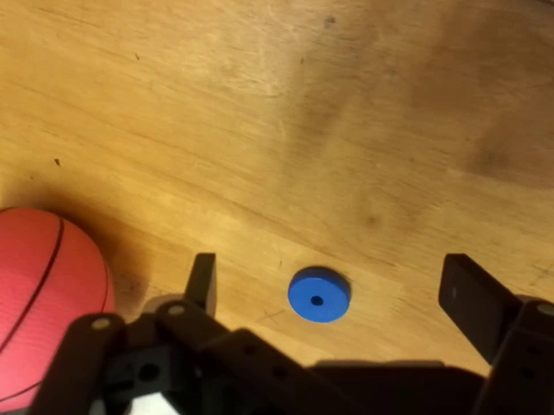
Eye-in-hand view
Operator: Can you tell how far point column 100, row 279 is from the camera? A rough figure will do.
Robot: About 25 centimetres
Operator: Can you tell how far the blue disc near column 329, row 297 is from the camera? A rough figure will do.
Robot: About 26 centimetres
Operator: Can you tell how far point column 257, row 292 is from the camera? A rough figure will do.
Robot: About 28 centimetres
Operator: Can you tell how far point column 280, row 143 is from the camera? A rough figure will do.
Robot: About 23 centimetres
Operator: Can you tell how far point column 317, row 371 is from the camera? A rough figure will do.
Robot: About 9 centimetres
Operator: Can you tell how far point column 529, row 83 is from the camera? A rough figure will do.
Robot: About 19 centimetres
